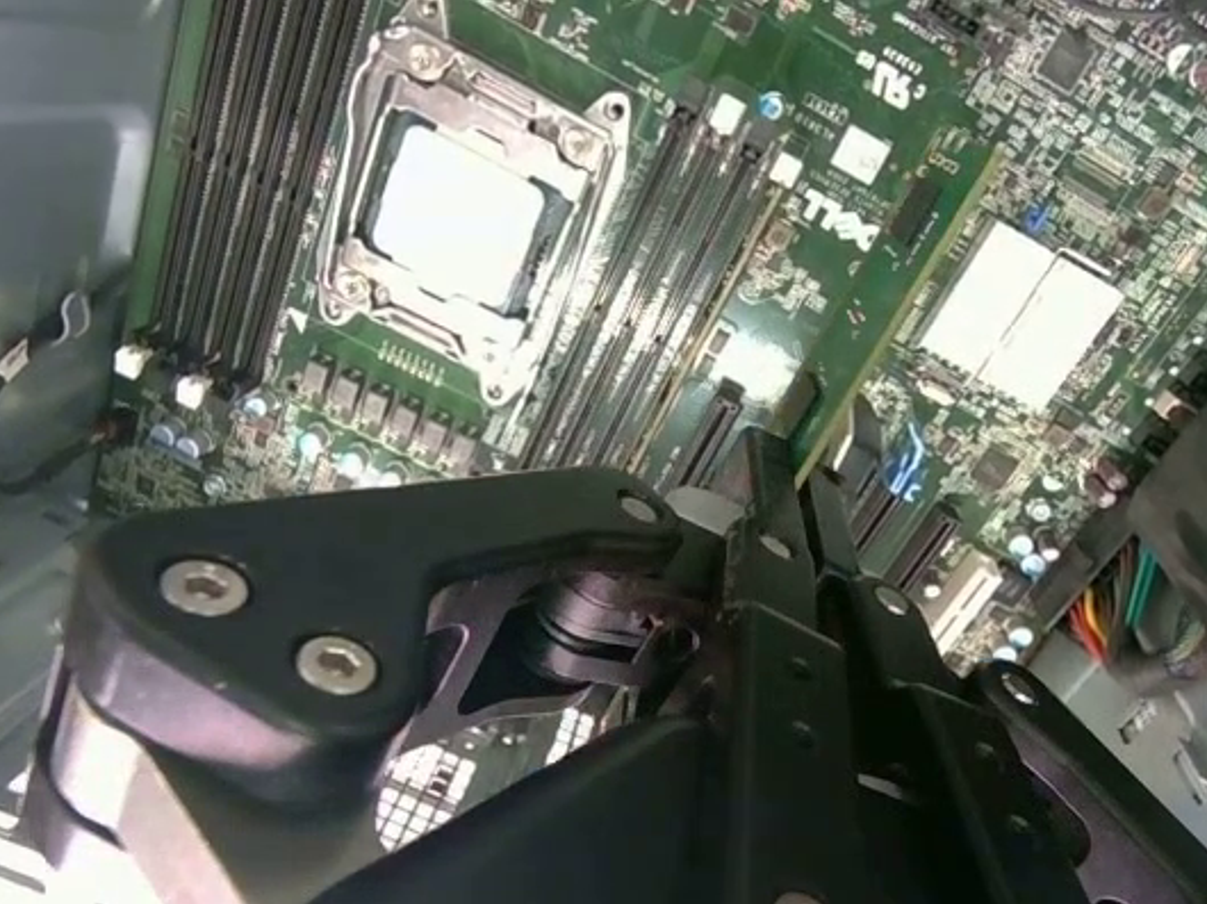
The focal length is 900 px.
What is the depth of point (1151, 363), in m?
0.27
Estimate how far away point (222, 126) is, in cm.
25.9
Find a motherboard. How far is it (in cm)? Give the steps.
Pixel: (463, 235)
Endpoints: (153, 181), (1190, 361)
Apparent size = √((1190 - 153)² + (361 - 181)²) = 1053 px
Physical size ≈ 31.8 cm
Distance from the camera = focal length × physical size / apparent size = 900 × 31.8 / 1053 = 27.2 cm
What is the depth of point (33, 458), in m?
0.28
